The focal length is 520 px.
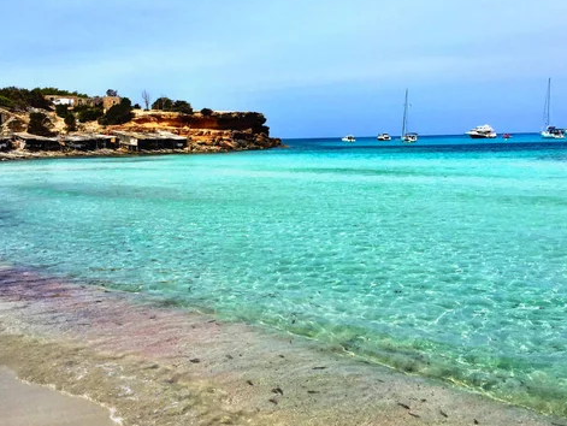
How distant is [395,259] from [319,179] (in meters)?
21.2

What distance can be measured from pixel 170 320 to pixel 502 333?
13.1 feet

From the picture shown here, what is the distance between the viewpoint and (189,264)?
978 cm

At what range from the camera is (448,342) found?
591 centimetres

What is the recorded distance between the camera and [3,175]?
35517 millimetres

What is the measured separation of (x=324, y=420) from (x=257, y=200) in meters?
16.1

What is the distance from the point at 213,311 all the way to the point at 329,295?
1.72 m

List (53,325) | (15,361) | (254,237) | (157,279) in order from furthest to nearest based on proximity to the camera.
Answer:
(254,237) > (157,279) > (53,325) > (15,361)

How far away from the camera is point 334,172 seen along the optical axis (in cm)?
3757

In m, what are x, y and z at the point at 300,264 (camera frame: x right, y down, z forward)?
(0.31, 0.94, 9.62)

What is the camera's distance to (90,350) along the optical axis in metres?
5.54

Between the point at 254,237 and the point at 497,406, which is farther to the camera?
the point at 254,237

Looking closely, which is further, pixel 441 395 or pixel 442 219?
pixel 442 219

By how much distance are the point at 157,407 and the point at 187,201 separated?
1621 cm

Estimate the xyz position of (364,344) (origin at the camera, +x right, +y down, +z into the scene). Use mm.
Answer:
(899, 1467, 5874)

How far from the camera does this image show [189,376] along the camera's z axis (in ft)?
16.2

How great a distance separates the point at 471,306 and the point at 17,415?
5.51 m

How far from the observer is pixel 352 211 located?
1669cm

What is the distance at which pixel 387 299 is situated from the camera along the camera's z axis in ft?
24.5

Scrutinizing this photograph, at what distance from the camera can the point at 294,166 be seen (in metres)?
45.5

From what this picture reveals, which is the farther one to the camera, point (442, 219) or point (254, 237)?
point (442, 219)

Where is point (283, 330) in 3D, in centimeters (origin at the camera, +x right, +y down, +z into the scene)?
(0, 141, 636)

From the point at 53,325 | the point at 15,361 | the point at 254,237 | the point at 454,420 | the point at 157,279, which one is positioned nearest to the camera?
the point at 454,420
